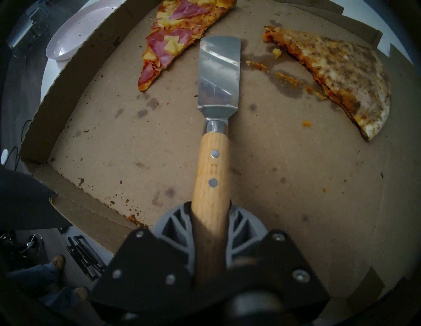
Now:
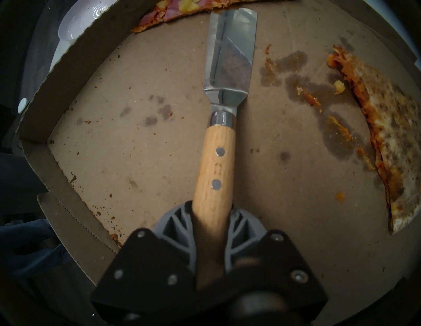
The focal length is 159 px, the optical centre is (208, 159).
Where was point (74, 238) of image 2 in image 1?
[93, 228]
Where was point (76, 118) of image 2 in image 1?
[74, 132]
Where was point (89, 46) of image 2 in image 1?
[77, 70]
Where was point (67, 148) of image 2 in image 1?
[70, 158]
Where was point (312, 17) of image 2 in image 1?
[244, 12]
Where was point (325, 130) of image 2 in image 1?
[276, 82]
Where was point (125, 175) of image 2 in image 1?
[131, 160]
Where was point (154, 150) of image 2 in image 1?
[151, 133]
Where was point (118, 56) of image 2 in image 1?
[102, 76]
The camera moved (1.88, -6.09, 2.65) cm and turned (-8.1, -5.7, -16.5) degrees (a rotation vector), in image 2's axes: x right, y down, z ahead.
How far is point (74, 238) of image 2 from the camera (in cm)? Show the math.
In image 1: (93, 228)
Lens distortion: too large to triangulate
Depth ≈ 12.5 cm
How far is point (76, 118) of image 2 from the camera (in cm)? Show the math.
In image 1: (74, 132)
Lens distortion: too large to triangulate
Depth ≈ 16.7 cm
